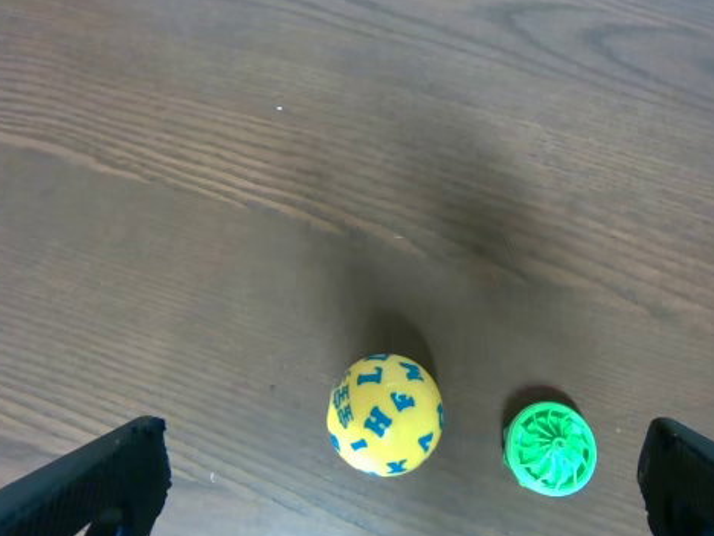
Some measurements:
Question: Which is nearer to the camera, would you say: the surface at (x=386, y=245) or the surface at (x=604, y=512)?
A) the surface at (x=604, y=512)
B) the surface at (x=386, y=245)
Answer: A

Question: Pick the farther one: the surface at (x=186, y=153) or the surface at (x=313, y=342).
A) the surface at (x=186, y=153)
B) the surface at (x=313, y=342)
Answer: A

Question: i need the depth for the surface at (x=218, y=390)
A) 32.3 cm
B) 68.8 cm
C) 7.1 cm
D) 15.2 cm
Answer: A

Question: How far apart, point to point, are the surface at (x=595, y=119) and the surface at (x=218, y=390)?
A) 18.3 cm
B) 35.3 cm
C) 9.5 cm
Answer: B

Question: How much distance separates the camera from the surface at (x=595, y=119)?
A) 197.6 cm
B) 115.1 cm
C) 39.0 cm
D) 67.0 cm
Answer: C

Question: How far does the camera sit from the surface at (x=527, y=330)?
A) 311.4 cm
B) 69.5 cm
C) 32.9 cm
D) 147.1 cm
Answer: C

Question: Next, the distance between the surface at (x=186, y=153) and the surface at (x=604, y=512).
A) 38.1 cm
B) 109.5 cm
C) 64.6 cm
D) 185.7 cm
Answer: A

